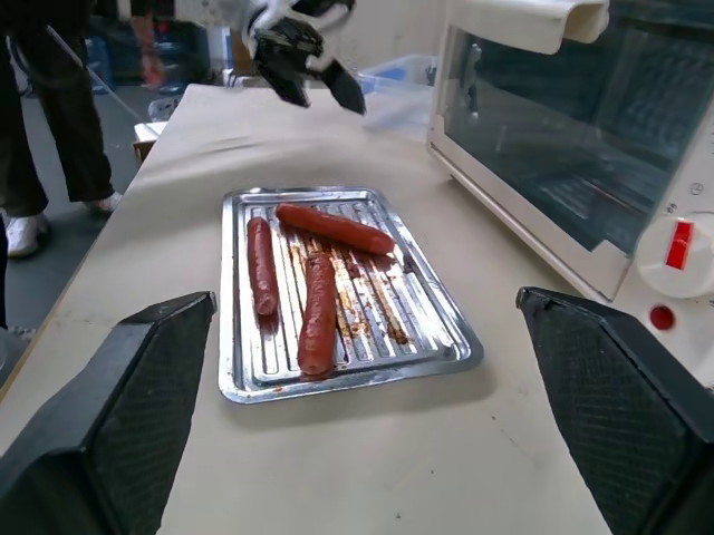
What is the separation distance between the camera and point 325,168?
18.84 inches

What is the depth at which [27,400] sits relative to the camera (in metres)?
0.218

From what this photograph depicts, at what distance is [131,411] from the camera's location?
0.205ft

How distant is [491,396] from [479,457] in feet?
0.128

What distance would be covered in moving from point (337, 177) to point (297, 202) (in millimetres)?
76

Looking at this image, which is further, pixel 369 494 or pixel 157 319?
pixel 369 494

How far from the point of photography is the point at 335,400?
232 millimetres

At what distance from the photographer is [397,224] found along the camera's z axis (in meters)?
0.379

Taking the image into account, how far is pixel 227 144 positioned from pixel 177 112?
6.08 inches

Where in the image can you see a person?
(73, 123)

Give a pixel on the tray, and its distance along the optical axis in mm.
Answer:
(241,379), 229 mm

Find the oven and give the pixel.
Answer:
(558, 166)

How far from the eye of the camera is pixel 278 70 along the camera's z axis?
1.370 feet

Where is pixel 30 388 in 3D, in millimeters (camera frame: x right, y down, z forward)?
(-165, 62, 224)

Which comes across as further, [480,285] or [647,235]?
[480,285]

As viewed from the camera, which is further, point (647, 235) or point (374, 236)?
point (374, 236)

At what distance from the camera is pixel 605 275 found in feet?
0.889

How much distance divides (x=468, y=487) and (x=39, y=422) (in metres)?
0.187

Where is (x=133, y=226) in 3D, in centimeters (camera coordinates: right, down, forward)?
(-17.6, -3.3, 35.3)

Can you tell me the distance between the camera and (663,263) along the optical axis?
0.221 m
